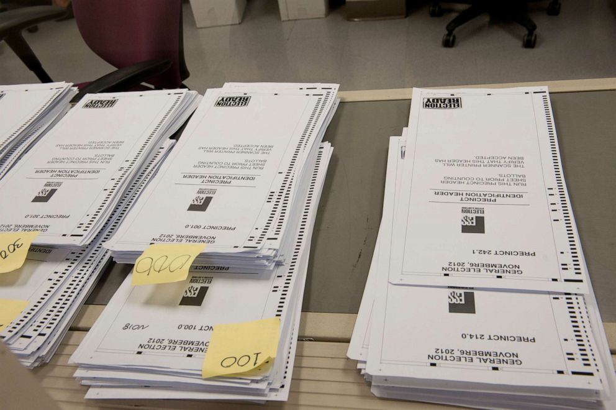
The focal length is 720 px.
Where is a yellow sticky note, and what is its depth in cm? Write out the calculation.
Location: (241, 348)
Edges: (201, 367), (279, 330)
Size in the image = sqrt((279 - 201)^2 + (367 - 330)^2) = 86 px
Physical size ≈ 9.0 cm
Depth = focal length * physical size / size in the image = 720 * 9.0 / 86 = 75.3 cm
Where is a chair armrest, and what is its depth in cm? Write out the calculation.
Location: (124, 78)
Edges: (71, 100), (170, 61)
Size in the image = sqrt((170 - 71)^2 + (100 - 61)^2) = 106 px
Physical size ≈ 19.3 cm
Depth = focal length * physical size / size in the image = 720 * 19.3 / 106 = 131.1 cm
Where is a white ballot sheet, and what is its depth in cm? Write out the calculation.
Location: (190, 326)
Edges: (88, 393), (306, 264)
Size in the image = sqrt((306 - 88)^2 + (393 - 264)^2) = 253 px
Physical size ≈ 27.8 cm
Depth = focal length * physical size / size in the image = 720 * 27.8 / 253 = 79.1 cm
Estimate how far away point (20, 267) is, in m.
0.876
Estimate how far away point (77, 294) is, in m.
0.864
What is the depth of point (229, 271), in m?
0.840
